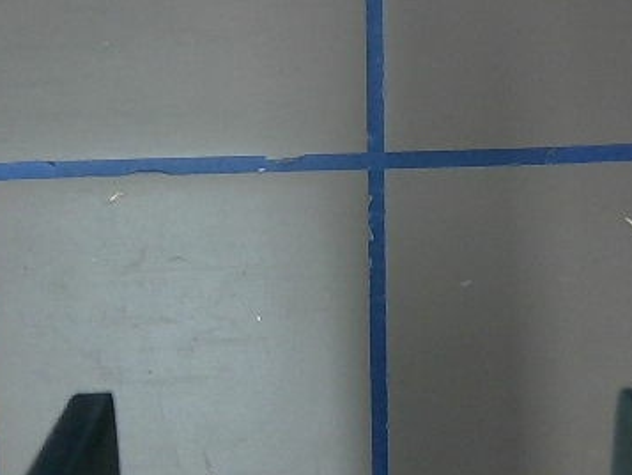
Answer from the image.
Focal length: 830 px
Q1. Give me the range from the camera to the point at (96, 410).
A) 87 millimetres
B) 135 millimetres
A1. B

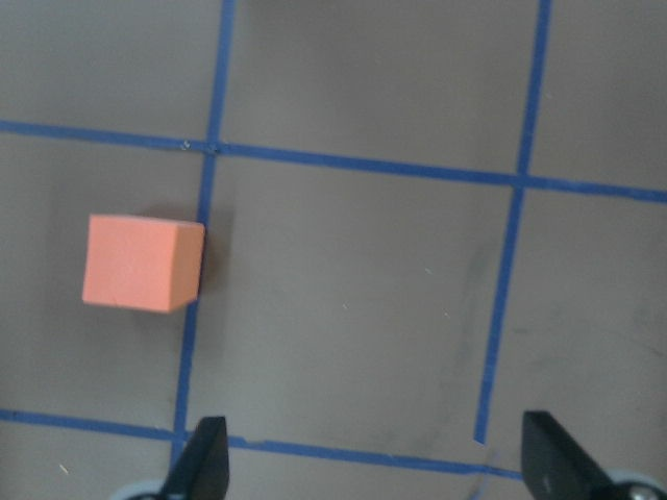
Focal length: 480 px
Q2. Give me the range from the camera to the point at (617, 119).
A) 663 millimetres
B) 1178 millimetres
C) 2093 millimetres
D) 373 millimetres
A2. D

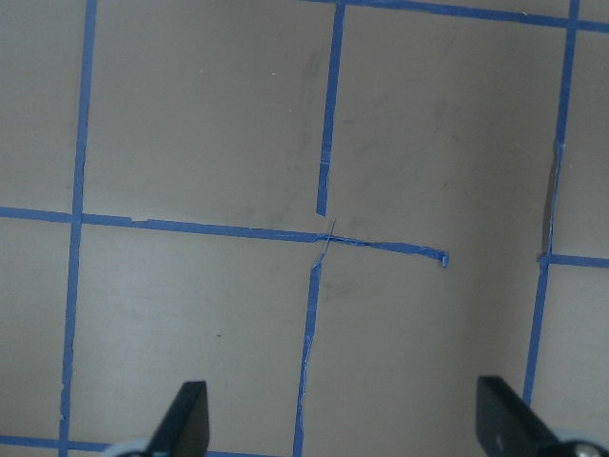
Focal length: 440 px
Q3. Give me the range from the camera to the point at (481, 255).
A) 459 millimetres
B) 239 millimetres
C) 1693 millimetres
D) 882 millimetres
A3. A

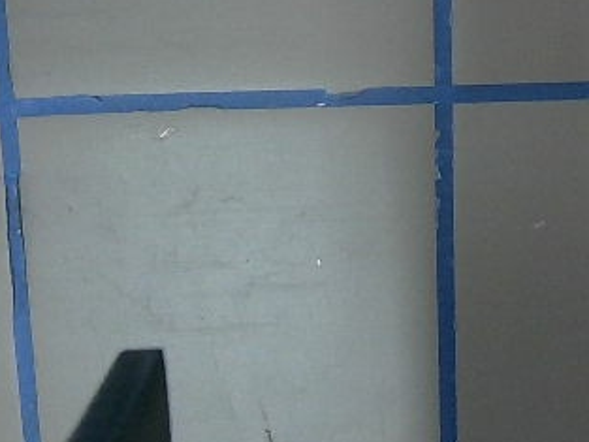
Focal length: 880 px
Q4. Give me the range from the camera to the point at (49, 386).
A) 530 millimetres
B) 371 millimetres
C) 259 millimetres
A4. A

